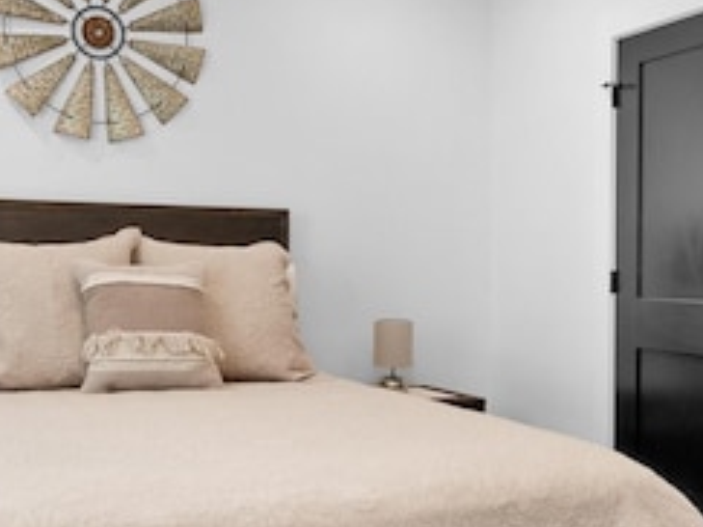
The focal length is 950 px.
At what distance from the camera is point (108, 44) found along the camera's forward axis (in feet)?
12.3

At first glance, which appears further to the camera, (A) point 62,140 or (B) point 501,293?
(B) point 501,293

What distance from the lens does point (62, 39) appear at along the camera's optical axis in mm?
3649

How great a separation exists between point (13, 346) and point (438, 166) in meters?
2.25

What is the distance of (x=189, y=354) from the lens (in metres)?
2.88

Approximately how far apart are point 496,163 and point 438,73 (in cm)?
49

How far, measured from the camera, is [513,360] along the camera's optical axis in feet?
14.3

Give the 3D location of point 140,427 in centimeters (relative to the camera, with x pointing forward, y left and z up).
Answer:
(214, 49, -38)

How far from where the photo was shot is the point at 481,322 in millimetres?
4511

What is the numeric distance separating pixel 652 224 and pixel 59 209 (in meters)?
2.24

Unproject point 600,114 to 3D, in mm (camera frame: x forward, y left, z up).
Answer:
(3918, -968, 586)

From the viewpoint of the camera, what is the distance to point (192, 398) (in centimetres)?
267

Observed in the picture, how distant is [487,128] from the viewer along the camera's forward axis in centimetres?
456

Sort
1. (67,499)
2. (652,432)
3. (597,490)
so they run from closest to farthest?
(67,499)
(597,490)
(652,432)

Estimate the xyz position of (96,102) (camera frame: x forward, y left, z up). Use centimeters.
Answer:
(372, 102, 64)

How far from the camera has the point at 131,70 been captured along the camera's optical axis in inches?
149

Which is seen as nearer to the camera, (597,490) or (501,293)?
(597,490)

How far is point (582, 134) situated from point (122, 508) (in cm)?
298

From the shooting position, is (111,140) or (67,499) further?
(111,140)

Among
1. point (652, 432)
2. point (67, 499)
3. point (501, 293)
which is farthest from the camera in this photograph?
point (501, 293)

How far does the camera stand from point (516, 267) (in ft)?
14.4

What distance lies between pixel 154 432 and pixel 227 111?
2177 millimetres

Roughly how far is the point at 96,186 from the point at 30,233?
35 centimetres
